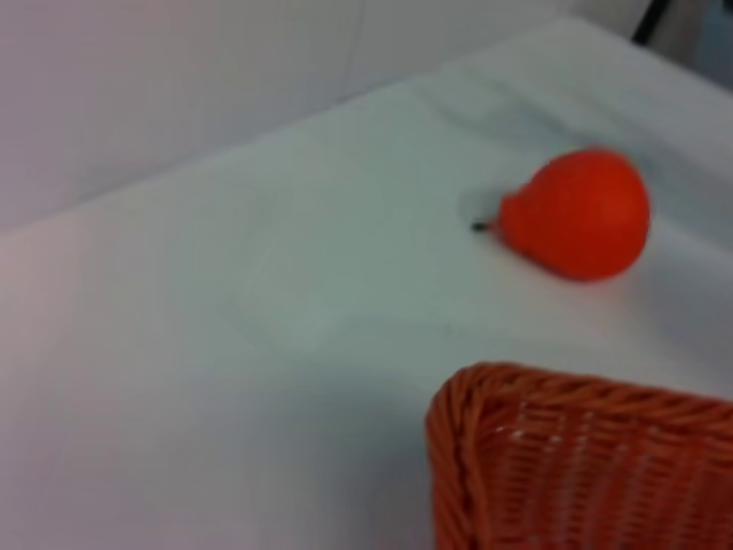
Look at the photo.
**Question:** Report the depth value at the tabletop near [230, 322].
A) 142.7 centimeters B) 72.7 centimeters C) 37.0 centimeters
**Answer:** C

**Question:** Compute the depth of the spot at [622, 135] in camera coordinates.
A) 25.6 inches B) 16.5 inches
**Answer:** A

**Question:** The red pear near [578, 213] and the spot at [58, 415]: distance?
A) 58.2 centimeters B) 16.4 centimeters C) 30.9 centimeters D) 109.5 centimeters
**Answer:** C

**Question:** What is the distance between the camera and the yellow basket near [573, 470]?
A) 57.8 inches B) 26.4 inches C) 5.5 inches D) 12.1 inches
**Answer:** D

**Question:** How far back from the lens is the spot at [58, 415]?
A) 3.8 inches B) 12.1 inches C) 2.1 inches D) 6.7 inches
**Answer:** B

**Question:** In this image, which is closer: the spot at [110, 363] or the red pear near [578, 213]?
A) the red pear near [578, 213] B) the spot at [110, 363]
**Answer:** B

